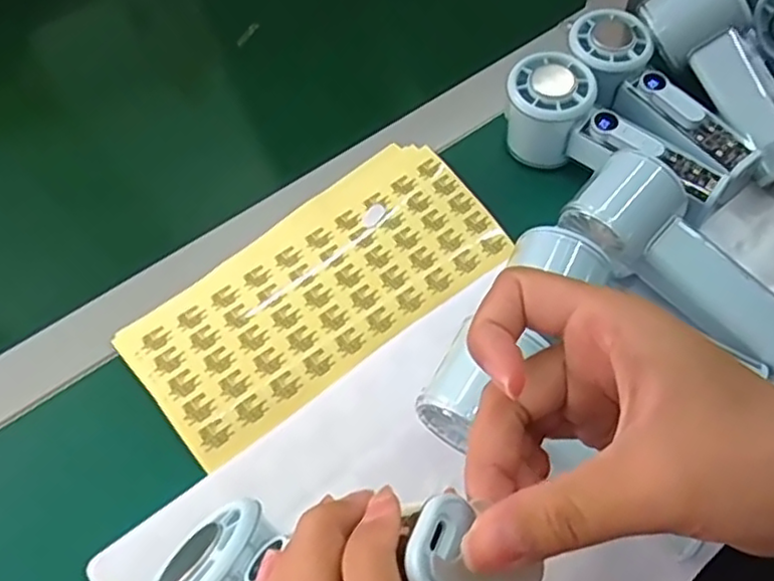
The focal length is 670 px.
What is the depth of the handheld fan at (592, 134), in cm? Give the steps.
Opposite edges: (512, 68), (707, 216)
Real size ~ 16.1 cm
Apparent size = sqrt((707 - 512)**2 + (216 - 68)**2) = 245 px
Distance = focal length * real size / apparent size = 670 * 16.1 / 245 = 44.0 cm
